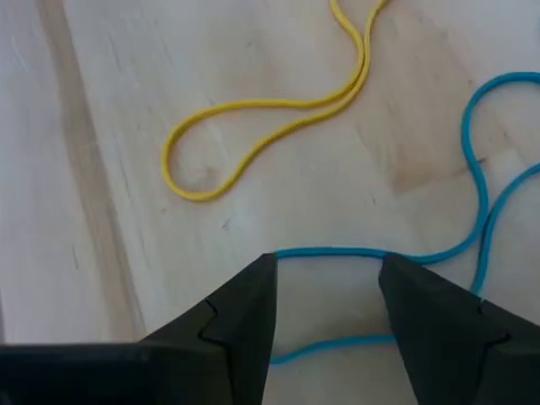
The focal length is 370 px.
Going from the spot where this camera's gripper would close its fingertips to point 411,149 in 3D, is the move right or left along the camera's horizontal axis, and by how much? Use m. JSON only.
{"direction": "right", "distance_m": 0.027}

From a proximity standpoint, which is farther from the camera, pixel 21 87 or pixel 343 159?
pixel 21 87

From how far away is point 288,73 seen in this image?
133mm

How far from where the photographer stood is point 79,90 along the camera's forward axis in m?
0.146

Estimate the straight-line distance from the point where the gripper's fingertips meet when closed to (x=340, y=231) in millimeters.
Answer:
12

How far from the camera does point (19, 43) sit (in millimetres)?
158

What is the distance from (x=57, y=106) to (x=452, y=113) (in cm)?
14.4

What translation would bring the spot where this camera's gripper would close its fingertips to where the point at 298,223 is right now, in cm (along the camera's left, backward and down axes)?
(1.0, -0.7, -1.4)

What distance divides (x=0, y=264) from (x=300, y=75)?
0.397ft

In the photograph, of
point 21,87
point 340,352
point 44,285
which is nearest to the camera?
point 340,352

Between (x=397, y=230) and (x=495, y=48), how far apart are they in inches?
2.98

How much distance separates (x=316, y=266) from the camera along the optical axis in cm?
11.0

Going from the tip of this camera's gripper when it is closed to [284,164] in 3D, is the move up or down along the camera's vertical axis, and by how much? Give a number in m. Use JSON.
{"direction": "up", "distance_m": 0.033}

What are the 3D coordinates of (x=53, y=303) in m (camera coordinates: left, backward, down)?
(0.069, -0.120, 0.032)

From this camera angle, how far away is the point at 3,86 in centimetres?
15.2

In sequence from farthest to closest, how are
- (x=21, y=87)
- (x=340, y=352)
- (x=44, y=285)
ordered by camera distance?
(x=21, y=87) > (x=44, y=285) > (x=340, y=352)

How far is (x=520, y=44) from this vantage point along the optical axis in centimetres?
12.1

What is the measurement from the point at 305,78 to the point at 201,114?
0.129ft

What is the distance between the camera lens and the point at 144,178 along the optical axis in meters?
0.129

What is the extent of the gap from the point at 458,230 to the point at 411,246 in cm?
1.5

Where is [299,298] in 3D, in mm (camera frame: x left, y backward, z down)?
(-9, -108, 29)

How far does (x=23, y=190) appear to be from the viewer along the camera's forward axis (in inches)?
5.34

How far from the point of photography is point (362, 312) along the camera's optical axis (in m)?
0.103

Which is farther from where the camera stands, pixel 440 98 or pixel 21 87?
pixel 21 87

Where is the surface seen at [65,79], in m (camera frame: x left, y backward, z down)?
(0.079, -0.149, -0.048)

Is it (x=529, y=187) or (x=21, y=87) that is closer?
(x=529, y=187)

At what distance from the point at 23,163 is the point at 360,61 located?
0.420 feet
